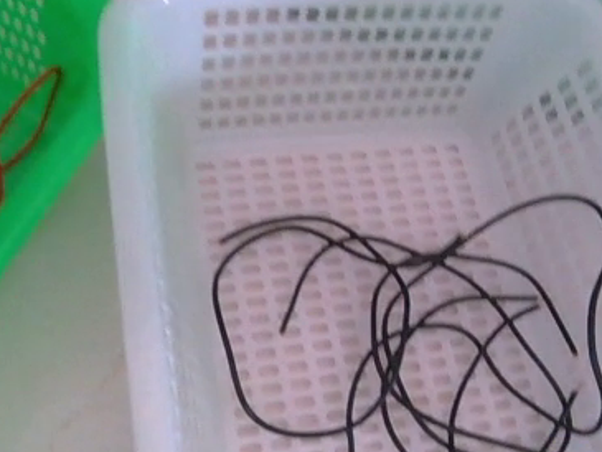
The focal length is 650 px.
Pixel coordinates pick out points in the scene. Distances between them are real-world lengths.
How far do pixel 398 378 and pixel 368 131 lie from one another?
0.15 m

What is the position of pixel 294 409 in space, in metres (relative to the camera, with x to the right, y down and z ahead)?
(-0.004, 0.095, 0.332)

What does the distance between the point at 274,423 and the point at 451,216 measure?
0.542 ft

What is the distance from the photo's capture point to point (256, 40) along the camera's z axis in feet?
1.09

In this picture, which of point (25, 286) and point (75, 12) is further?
point (25, 286)

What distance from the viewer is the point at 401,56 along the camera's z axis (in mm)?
370

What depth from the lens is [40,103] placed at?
0.36 m

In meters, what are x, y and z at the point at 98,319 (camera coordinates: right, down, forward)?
(-0.107, 0.049, 0.335)

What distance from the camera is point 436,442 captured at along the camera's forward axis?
13.39 inches

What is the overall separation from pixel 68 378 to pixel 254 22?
20.2 centimetres

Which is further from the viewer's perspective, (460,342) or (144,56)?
(460,342)

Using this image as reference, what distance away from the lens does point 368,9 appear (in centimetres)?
33.8

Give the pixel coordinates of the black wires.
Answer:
(451,251)

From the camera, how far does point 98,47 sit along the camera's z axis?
28.9cm

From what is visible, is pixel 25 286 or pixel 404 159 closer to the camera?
pixel 25 286

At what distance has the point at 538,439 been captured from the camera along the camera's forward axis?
0.35m

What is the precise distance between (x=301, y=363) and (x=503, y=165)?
177 mm

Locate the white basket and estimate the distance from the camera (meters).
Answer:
[129, 193], 0.254 meters

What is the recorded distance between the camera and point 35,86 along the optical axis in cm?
32.6
